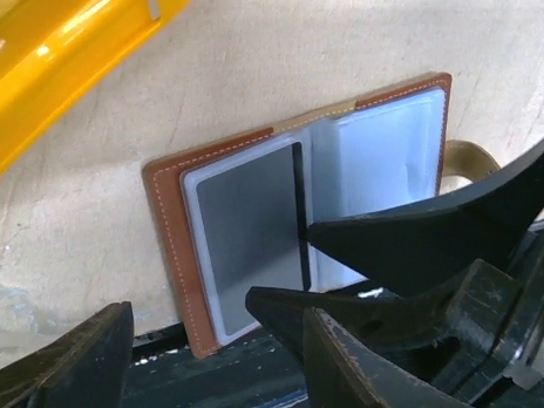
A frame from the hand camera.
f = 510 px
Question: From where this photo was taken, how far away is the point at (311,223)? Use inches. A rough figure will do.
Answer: 10 in

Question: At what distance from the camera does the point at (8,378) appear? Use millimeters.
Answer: 85 mm

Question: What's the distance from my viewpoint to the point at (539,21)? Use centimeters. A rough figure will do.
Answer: 28 cm

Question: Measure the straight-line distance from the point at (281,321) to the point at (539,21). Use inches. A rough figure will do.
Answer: 9 in

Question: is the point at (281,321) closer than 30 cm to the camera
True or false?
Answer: true

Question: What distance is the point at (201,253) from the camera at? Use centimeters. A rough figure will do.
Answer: 22 cm

